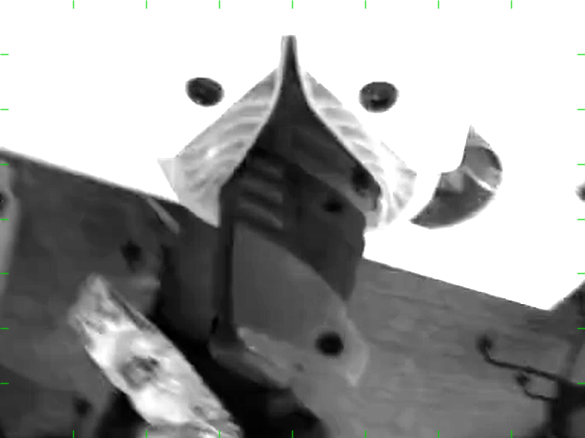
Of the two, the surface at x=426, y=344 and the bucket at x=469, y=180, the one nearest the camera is the bucket at x=469, y=180.
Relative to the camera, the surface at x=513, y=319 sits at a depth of three hundred seven centimetres.
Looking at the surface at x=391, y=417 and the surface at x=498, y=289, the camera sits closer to the surface at x=498, y=289.
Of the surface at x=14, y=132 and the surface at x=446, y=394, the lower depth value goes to the surface at x=14, y=132.
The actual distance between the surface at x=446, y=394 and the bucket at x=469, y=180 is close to three hundred seventeen centimetres.
